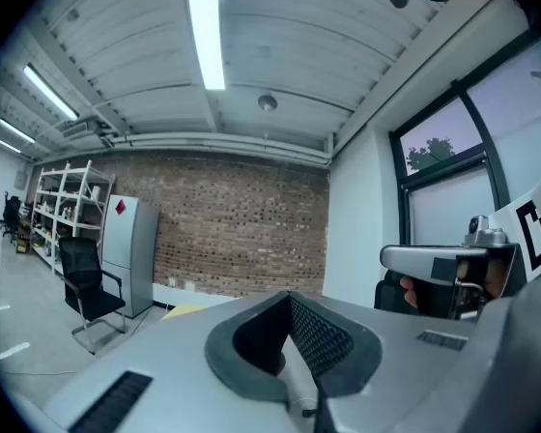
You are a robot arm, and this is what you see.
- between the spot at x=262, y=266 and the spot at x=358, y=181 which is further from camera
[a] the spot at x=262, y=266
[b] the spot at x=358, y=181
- a
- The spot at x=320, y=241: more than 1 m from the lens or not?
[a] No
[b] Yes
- b
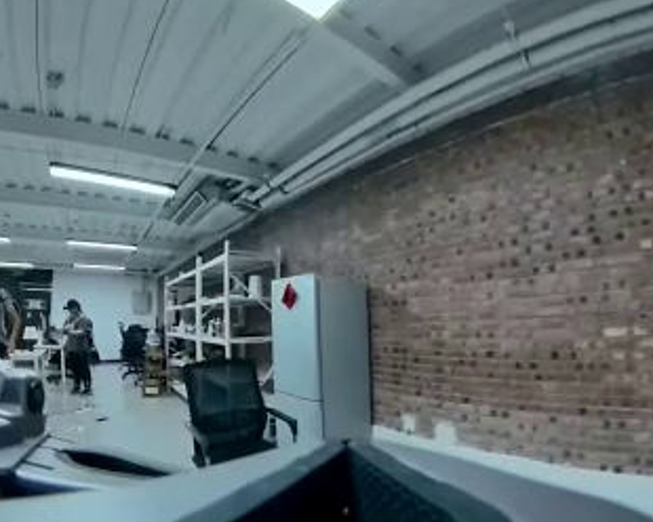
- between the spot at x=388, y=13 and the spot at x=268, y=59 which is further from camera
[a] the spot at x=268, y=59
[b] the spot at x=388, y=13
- a
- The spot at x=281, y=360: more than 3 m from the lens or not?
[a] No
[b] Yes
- a
